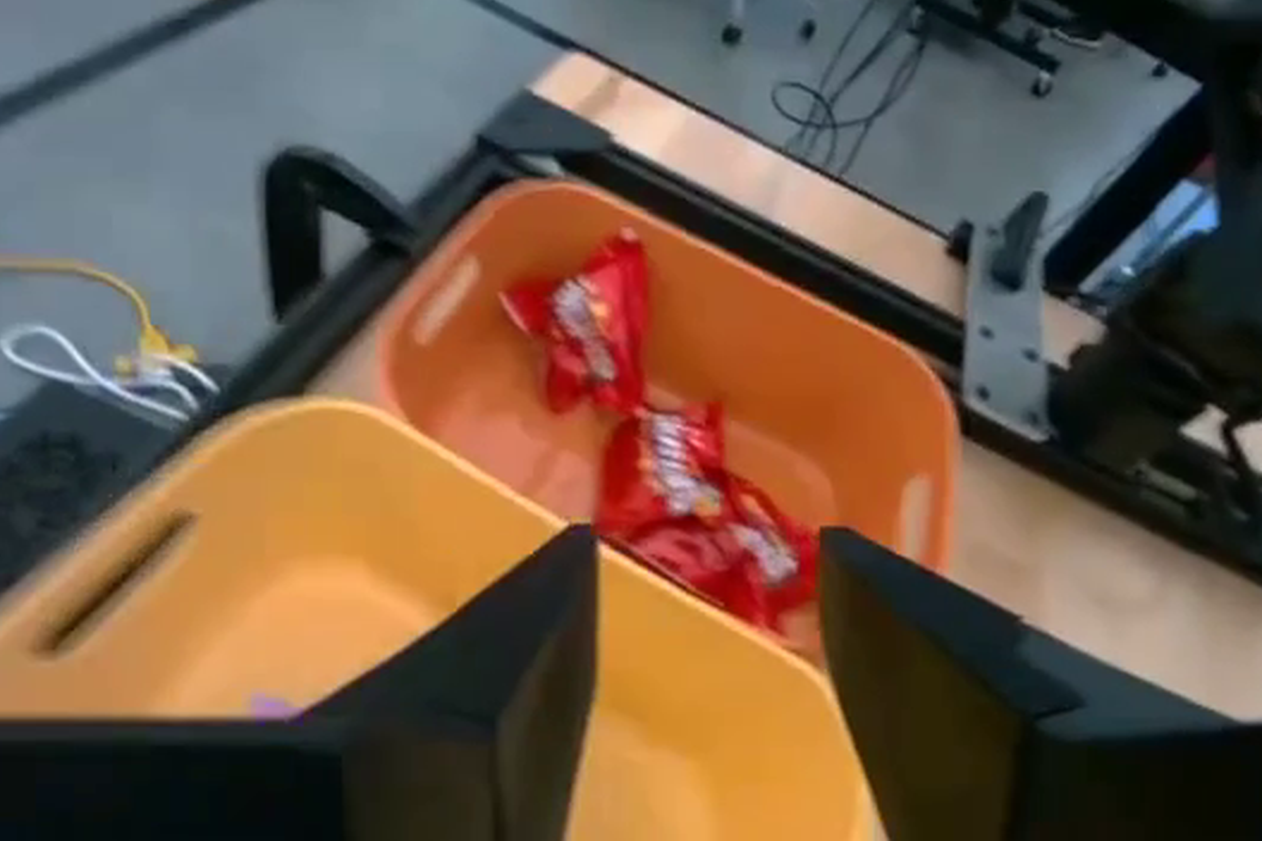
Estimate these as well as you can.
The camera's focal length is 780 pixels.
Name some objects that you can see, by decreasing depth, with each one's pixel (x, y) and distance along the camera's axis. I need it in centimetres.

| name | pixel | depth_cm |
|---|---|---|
| orange plastic bin | [837, 419] | 35.6 |
| red snack bag | [591, 326] | 32.5 |
| red snack bag | [782, 553] | 32.3 |
| red snack bag | [658, 464] | 32.0 |
| red snack bag | [689, 553] | 30.7 |

